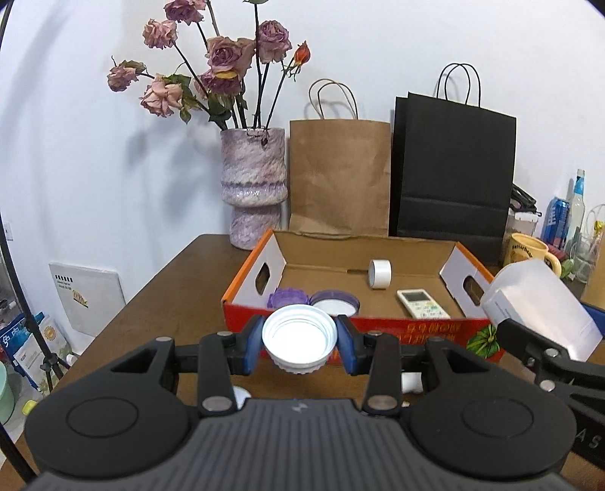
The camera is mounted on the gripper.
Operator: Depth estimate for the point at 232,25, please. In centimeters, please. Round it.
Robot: around 48 centimeters
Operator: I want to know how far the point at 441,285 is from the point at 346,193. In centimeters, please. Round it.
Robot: around 26 centimeters
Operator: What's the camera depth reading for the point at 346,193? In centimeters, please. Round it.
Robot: around 55 centimeters
